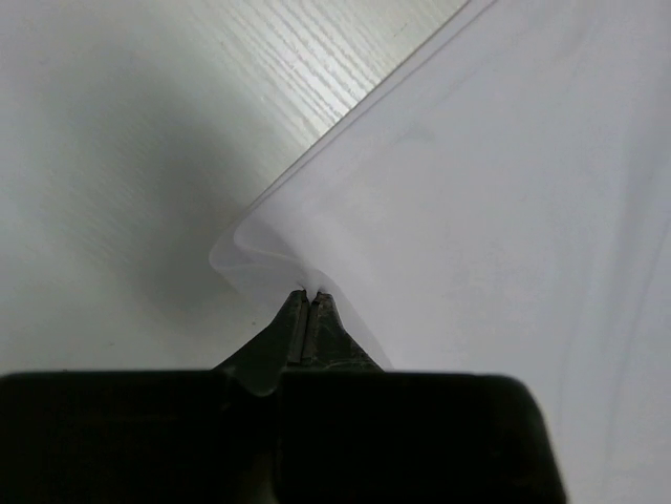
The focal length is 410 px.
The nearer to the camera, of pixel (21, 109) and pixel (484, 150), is pixel (21, 109).
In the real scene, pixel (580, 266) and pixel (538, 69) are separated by 4.6 inches, point to point.
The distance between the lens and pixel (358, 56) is 7.3 inches.
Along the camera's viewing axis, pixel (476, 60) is 7.7 inches out.
